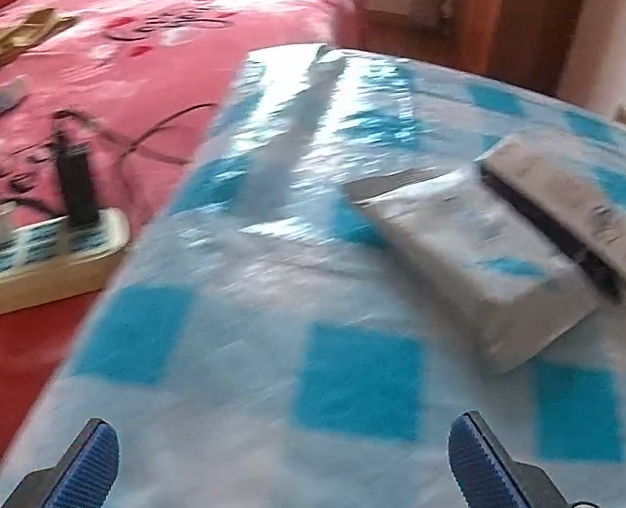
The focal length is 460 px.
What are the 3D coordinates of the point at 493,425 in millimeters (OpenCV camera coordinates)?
(83, 75, 186)

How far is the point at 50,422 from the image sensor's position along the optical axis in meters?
0.172

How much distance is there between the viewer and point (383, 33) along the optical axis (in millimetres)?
2280

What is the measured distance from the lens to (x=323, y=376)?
0.198 m

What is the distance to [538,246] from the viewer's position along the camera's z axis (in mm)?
239

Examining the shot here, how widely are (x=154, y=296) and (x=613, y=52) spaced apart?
147.4 centimetres

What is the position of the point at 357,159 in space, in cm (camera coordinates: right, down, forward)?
(3.1, -6.6, 31.9)

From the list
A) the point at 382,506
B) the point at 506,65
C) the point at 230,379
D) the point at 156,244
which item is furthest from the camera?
the point at 506,65

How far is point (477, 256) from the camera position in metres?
0.228

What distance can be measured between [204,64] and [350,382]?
2.057 ft

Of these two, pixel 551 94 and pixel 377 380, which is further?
pixel 551 94

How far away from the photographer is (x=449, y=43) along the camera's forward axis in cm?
216.3

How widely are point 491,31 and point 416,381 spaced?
1648 millimetres

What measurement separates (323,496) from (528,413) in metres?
0.105

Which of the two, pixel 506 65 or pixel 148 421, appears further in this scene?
pixel 506 65

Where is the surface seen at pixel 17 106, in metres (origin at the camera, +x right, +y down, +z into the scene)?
(-0.494, -0.265, 0.637)

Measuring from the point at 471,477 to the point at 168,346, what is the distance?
5.79 inches

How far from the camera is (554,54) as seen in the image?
4.694 ft

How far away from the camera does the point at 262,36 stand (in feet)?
2.509

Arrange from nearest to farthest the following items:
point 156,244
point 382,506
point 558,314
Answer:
1. point 382,506
2. point 558,314
3. point 156,244

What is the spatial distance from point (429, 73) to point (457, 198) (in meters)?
0.247

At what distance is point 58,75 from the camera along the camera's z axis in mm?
712

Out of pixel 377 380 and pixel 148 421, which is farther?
pixel 377 380
